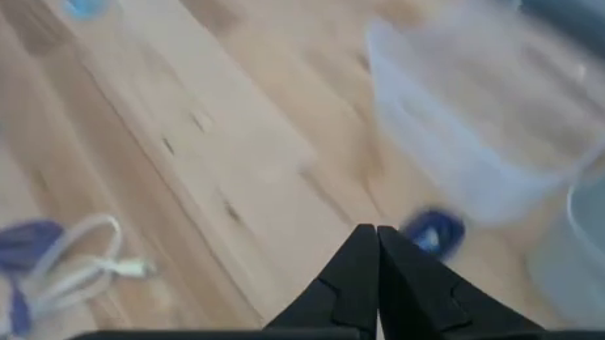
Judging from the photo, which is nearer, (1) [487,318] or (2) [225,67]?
(1) [487,318]

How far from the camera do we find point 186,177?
0.304 m

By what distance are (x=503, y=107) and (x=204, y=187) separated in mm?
224

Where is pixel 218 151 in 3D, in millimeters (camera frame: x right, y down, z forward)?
(-60, -14, 312)

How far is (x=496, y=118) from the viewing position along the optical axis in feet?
0.982

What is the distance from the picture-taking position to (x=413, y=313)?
0.230ft

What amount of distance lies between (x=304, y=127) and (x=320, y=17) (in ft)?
0.372

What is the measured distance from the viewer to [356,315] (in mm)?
61

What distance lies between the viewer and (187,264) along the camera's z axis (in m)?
0.274

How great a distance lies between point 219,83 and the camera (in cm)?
34.1

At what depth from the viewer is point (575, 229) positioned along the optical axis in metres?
0.255

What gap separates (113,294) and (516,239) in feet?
0.833

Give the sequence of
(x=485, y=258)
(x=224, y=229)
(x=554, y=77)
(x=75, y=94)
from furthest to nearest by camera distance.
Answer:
(x=75, y=94) → (x=554, y=77) → (x=224, y=229) → (x=485, y=258)

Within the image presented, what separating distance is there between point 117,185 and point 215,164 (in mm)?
70

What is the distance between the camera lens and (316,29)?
359 millimetres

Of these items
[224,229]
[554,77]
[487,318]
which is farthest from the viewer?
[554,77]

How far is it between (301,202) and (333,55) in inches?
5.13

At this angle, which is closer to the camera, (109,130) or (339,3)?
(109,130)

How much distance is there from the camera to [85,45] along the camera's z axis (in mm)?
376

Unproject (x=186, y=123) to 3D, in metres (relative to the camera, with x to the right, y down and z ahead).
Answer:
(-0.086, -0.035, 0.326)

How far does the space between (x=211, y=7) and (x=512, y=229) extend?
0.308m

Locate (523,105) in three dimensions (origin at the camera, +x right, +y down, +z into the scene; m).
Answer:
(0.164, -0.048, 0.302)

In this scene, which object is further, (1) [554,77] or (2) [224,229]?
(1) [554,77]
